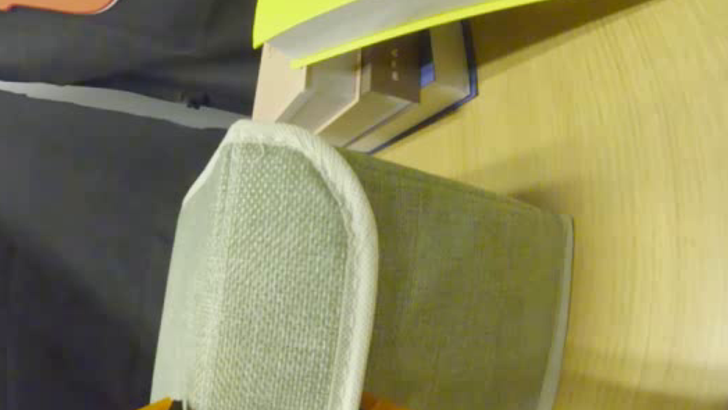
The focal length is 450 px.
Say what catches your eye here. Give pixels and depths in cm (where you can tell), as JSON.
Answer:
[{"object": "pale green fabric slipper", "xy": [267, 328], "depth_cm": 10.8}, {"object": "wooden worktop", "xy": [712, 163]}]

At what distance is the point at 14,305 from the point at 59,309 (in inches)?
5.11

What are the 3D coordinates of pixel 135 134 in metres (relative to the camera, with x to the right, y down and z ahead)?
(-0.541, -0.201, 0.965)

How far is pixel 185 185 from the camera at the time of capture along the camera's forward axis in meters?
0.997

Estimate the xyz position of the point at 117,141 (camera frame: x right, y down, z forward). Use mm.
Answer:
(-586, -183, 953)

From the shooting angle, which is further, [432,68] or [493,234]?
[432,68]

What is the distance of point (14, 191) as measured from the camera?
34.35 inches

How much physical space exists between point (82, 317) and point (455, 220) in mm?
1084

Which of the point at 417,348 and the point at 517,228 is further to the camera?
the point at 517,228

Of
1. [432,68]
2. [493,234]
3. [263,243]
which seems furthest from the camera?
[432,68]

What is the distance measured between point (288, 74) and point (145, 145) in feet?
2.634

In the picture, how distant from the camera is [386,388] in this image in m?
0.137

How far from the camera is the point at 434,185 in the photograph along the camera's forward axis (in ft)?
0.523

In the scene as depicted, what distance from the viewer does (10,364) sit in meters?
0.810

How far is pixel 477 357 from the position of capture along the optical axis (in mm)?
164

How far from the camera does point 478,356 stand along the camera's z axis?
16.5 cm

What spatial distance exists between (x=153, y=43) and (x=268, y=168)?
808 millimetres

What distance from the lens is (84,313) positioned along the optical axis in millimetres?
917
